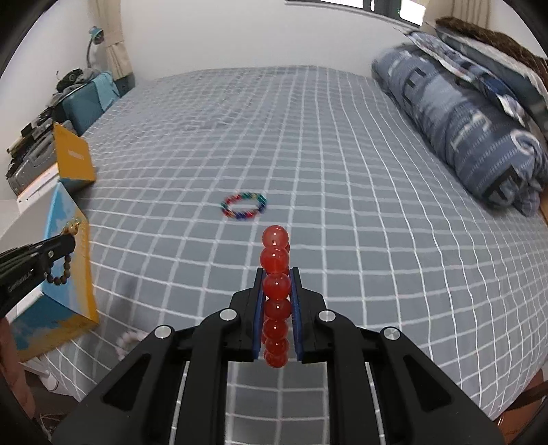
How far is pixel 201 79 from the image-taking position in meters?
0.80

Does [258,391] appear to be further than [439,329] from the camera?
No

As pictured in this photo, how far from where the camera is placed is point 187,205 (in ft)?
1.10

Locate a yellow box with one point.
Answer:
(74, 159)

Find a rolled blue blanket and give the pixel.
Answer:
(462, 137)

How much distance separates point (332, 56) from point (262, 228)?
3.348ft

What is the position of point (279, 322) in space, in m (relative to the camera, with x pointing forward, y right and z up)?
(0.101, 0.000, -0.051)

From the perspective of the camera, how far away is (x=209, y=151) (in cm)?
45.6

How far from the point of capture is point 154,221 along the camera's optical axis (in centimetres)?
31.0

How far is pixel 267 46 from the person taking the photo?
0.78 meters

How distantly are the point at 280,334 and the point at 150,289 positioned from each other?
22.0 centimetres

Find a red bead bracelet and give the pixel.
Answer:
[276,284]

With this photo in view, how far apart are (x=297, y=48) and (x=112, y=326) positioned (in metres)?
1.21

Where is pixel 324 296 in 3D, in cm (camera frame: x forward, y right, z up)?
(24.1, 5.4, -8.8)

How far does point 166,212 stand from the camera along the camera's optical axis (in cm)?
32.4

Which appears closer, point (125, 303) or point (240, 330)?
point (240, 330)

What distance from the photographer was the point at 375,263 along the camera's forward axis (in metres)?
0.27

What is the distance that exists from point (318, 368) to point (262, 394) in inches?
2.61

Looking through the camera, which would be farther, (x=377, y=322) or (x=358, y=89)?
(x=358, y=89)

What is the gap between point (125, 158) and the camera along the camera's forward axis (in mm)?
457
